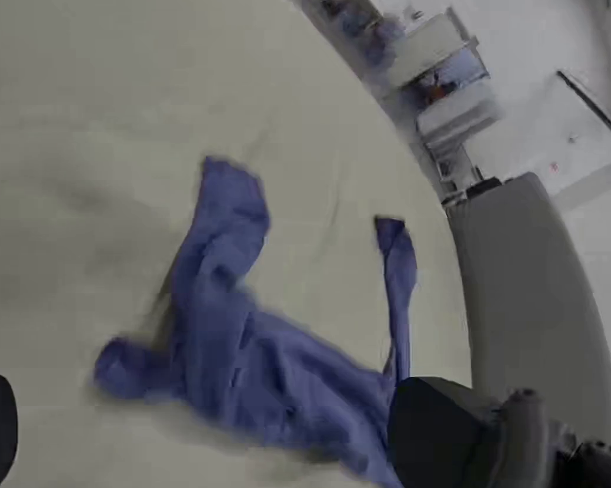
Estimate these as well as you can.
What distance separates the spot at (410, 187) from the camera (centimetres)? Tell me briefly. Looks like 112.2 centimeters.
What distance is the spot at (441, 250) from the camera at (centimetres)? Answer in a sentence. The camera is 117.8 centimeters from the spot at (441, 250).
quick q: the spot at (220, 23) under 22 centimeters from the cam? no
